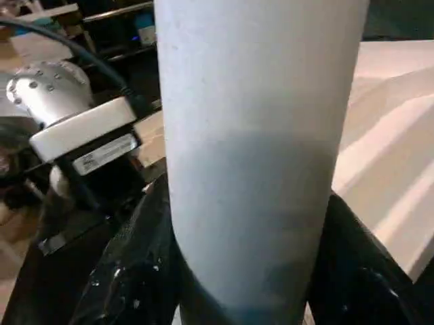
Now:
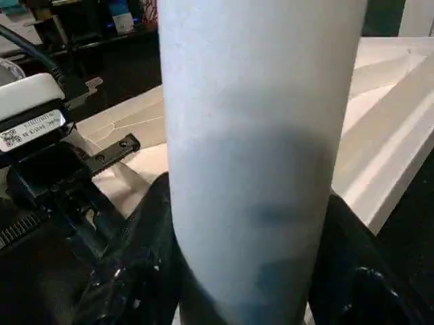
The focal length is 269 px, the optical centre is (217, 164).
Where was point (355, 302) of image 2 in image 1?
on the gripper
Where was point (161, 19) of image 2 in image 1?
on the gripper
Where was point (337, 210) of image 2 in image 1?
on the gripper
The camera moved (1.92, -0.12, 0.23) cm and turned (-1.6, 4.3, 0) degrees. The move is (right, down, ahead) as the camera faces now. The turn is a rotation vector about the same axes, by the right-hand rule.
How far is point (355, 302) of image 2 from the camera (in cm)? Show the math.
Same point in image 1: it moves with the camera, so can't triangulate
Estimated depth ~ 6.2 cm
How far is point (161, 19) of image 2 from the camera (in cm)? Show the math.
Same point in image 1: it moves with the camera, so can't triangulate
Estimated depth ~ 5.4 cm
